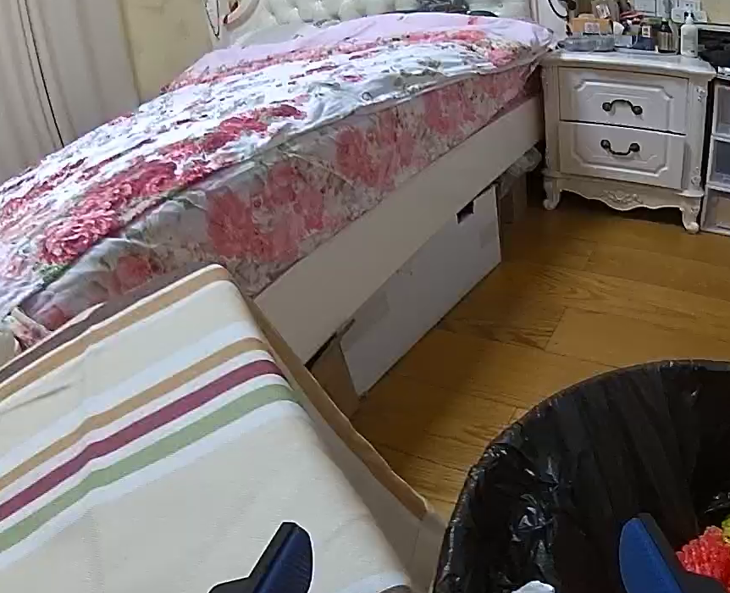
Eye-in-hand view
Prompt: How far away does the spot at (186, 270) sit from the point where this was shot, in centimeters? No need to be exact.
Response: 34 cm.

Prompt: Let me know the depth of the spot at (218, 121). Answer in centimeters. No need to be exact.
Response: 86 cm.

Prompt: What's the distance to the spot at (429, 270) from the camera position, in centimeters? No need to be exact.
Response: 121 cm.

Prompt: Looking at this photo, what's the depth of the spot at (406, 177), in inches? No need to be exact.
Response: 40 in.

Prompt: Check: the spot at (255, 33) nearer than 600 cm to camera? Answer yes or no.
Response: Yes.

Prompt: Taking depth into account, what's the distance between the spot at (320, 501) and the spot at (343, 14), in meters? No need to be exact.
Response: 2.36 m.

